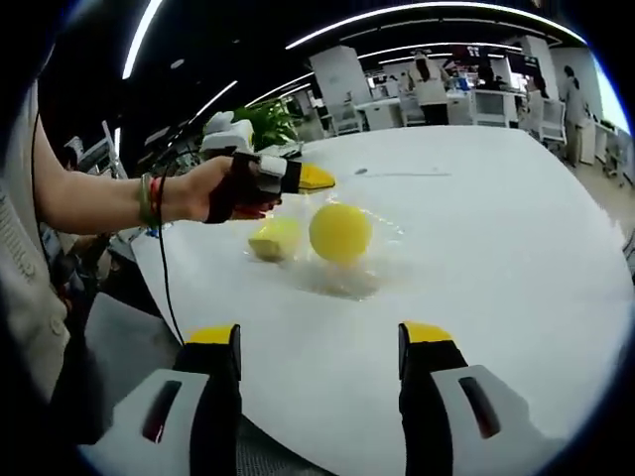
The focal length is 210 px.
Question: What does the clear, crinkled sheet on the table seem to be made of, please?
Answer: It seems to be made of thin, transparent plastic.

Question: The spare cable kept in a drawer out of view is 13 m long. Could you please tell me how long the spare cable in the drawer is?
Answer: 13 m

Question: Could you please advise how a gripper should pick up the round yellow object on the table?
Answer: Close the jaws gently around its sides and lift slowly, in case it is soft or slips.

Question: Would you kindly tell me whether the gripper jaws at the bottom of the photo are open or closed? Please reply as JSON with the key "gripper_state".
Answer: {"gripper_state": "open"}

Question: How much is the distance from the smaller pale-yellow block at column 275, row 238 to the round bright-yellow silicone block at column 339, row 231? I need it in metres. Roughly is fine.
Answer: 0.15

